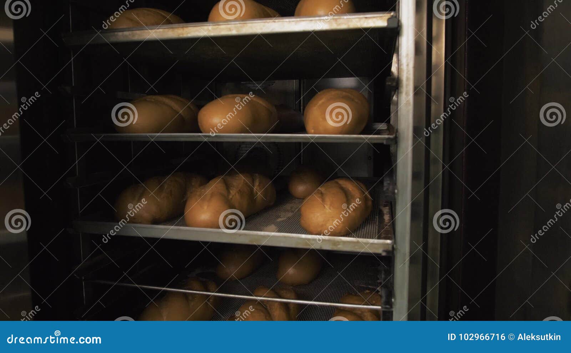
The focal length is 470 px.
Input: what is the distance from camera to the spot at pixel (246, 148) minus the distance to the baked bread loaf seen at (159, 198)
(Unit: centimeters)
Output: 36.0cm
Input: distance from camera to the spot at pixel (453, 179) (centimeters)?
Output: 92.5cm
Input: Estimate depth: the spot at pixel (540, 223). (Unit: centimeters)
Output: 94.1cm
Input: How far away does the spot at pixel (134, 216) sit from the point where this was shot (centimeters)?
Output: 94.3cm
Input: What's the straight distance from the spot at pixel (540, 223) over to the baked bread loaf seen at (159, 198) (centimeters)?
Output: 77.1cm
